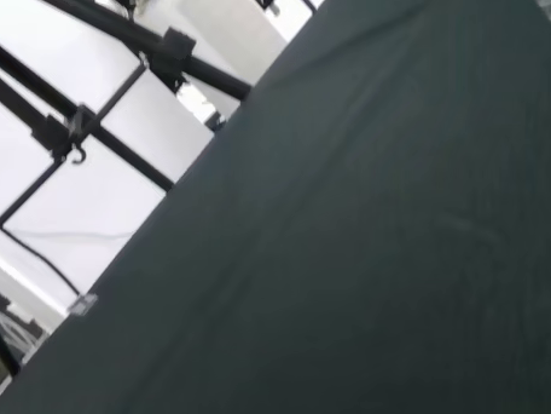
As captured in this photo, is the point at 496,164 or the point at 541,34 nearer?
the point at 496,164

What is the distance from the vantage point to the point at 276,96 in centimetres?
62.7

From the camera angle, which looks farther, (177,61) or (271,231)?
(177,61)

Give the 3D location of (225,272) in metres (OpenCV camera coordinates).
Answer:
(-0.029, 0.038, 0.419)

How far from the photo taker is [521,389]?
20.1 cm

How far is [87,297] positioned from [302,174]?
0.24 metres

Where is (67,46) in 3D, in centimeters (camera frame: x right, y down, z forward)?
(-66.5, -51.2, 238.6)

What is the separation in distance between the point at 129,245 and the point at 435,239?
382 mm

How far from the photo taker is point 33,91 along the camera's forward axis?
947mm

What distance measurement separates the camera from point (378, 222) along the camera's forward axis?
12.96 inches

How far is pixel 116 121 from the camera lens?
2718mm

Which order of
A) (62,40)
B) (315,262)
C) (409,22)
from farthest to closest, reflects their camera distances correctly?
1. (62,40)
2. (409,22)
3. (315,262)

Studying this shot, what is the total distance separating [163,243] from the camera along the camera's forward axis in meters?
0.55

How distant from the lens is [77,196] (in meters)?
2.33

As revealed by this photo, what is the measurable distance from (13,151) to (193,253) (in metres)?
1.95

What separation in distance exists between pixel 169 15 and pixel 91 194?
0.76 m

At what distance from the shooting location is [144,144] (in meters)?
2.78

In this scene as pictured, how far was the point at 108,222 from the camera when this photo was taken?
236.8 cm

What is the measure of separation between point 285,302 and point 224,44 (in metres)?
2.55

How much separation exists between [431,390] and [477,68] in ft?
0.66

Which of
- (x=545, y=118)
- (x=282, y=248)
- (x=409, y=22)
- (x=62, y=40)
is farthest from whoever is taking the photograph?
(x=62, y=40)

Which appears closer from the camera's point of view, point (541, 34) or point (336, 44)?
point (541, 34)

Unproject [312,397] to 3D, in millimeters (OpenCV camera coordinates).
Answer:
(13, 70, 268)
